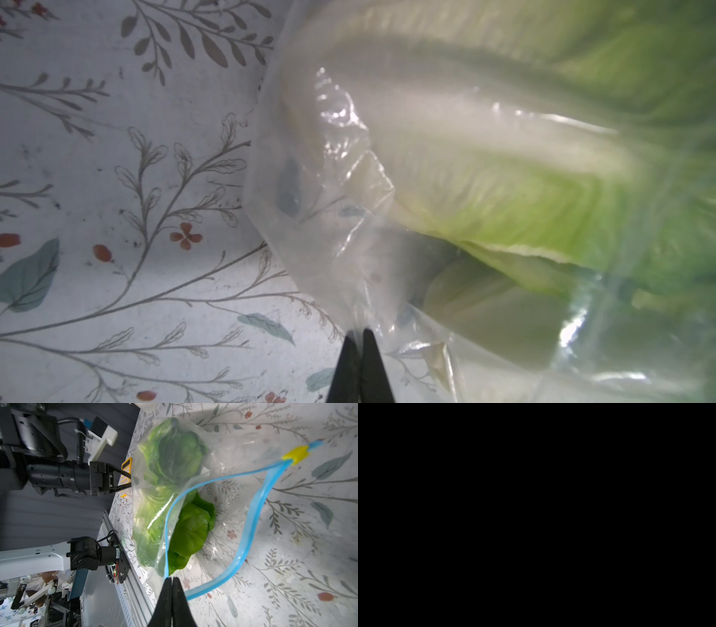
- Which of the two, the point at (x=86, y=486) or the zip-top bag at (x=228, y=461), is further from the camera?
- The point at (x=86, y=486).
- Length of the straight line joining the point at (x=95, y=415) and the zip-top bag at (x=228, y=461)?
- My estimate is 59.4 centimeters.
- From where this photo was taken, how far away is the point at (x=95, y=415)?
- Somewhere near 51.8 centimeters.
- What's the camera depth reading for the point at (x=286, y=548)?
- 14.7 centimeters from the camera.
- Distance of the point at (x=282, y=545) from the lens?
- Around 15.0 centimeters.
